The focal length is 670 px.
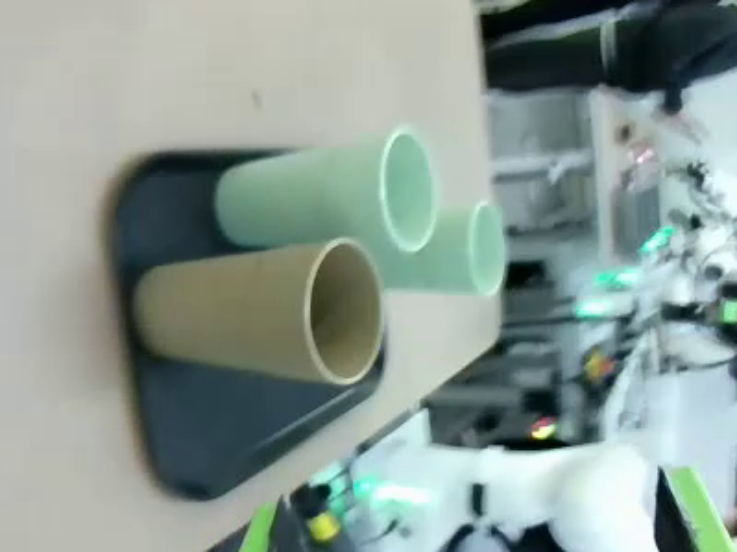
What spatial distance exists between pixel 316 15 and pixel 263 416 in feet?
1.29

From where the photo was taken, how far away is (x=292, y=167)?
0.49m

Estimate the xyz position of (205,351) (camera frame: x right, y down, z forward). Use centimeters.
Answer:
(-10.5, 4.9, 42.6)

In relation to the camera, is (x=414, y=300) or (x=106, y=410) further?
(x=414, y=300)

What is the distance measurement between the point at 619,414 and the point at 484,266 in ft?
6.57

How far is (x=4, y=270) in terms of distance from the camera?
1.209ft

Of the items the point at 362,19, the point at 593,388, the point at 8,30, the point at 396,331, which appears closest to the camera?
the point at 8,30

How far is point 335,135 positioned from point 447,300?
0.33 metres

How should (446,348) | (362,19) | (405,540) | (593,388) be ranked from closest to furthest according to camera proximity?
(362,19) < (446,348) < (405,540) < (593,388)

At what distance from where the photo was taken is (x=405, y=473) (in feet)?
3.27

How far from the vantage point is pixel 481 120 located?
41.29 inches

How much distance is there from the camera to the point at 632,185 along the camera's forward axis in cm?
232.7

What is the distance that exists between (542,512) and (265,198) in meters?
0.65

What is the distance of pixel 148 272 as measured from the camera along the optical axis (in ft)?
1.54

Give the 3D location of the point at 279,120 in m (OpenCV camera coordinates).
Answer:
(-0.083, -0.141, 0.605)

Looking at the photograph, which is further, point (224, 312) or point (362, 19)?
point (362, 19)

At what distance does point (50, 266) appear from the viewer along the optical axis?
1.306ft

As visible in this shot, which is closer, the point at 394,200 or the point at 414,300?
the point at 394,200

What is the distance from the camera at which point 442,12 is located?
3.022 ft

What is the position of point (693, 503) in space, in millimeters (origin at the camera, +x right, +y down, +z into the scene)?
(57, 41, 106)

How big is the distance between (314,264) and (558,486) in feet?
2.10

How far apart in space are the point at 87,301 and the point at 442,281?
1.023ft

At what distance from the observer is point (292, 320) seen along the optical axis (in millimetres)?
372
